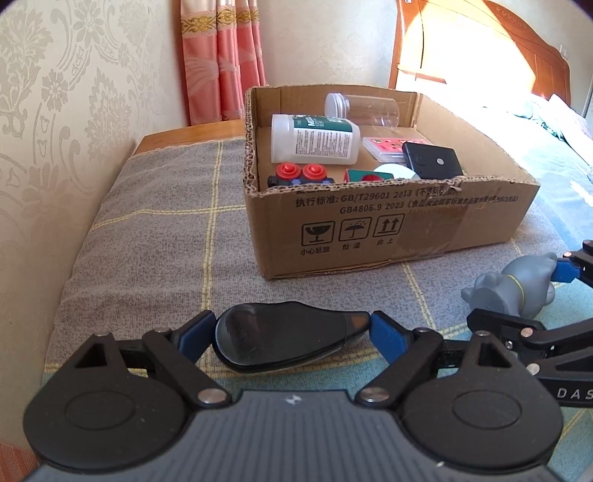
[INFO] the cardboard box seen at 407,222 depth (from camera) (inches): 6.8
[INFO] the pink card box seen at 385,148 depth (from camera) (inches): 11.0
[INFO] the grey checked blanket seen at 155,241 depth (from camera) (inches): 8.5
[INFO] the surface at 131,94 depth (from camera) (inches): 13.6
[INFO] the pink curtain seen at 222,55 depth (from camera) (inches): 24.8
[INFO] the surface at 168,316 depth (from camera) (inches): 7.0
